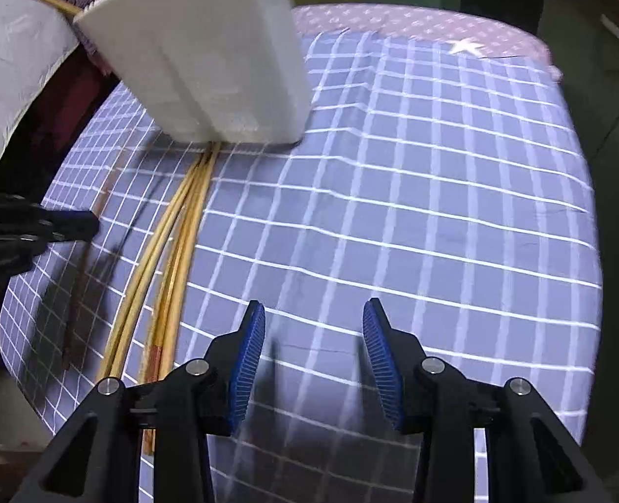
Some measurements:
Point 211,133 is how far from the loose chopsticks at 179,236? Measure in inches.
Answer:
3.6 inches
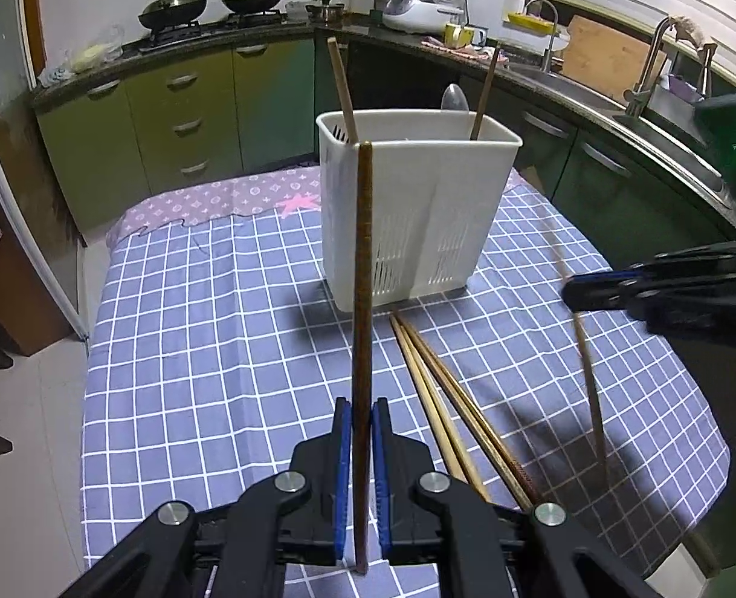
The spoon at 454,98 is how far from the pale chopstick at 590,370? Measure in inches.
Answer:
10.8 inches
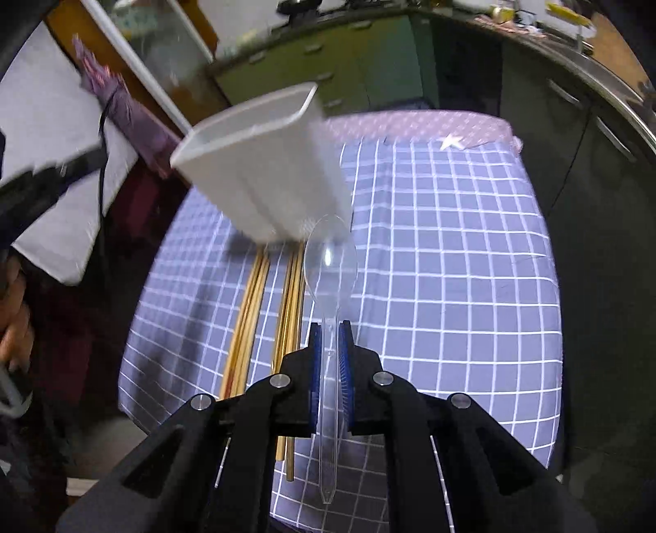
The checked cloth at 451,267 is how far from the bin at 262,163? Measure in inches.
Answer:
7.9 inches
